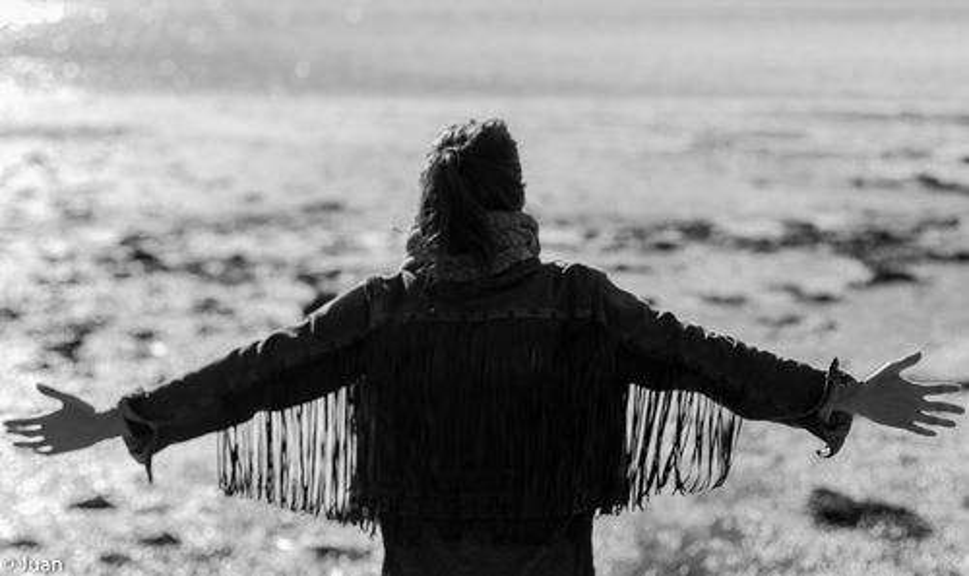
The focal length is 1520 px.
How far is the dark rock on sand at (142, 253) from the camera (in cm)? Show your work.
Edge pixels: (118, 241), (168, 270)
Real size: about 34.1 cm
Size in the image = sqrt((168 - 118)^2 + (270 - 241)^2) = 58 px
Depth = focal length * real size / size in the image = 1520 * 34.1 / 58 = 893.7 cm
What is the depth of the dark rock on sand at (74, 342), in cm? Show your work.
Edge pixels: (93, 321), (68, 360)
Real size: about 20.6 cm
Size in the image = sqrt((93 - 68)^2 + (360 - 321)^2) = 46 px
Depth = focal length * real size / size in the image = 1520 * 20.6 / 46 = 680.7 cm
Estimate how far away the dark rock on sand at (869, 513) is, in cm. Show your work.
Edge pixels: (807, 501), (931, 532)
Real size: about 40.6 cm
Size in the image = sqrt((931 - 807)^2 + (532 - 501)^2) = 128 px
Depth = focal length * real size / size in the image = 1520 * 40.6 / 128 = 482.1 cm
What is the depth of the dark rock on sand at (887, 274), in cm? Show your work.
Edge pixels: (856, 284), (919, 280)
Real size: about 34.5 cm
Size in the image = sqrt((919 - 856)^2 + (284 - 280)^2) = 63 px
Depth = focal length * real size / size in the image = 1520 * 34.5 / 63 = 832.4 cm
